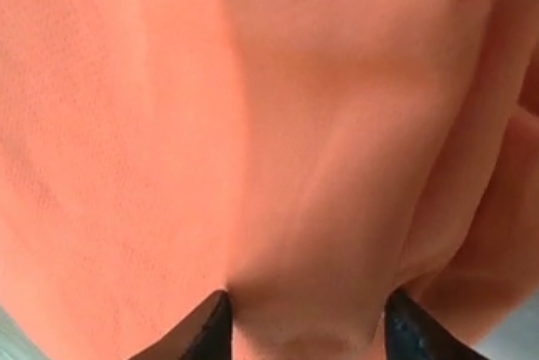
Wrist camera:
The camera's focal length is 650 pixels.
> From fingertips to the orange t-shirt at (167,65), what's the distance? In m, please. Return JSON.
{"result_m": 0.062}
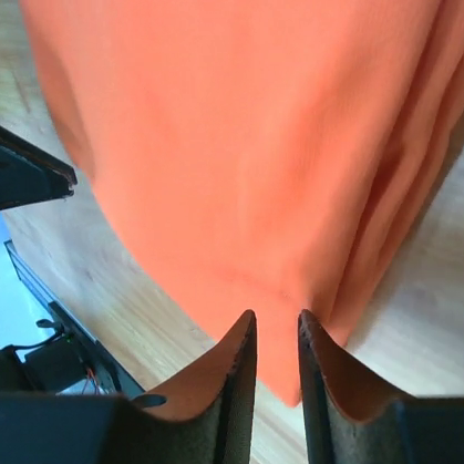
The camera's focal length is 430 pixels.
> From fingertips to the bright orange cloth t-shirt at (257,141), what's the distance? In m, please. Return JSON.
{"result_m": 0.063}
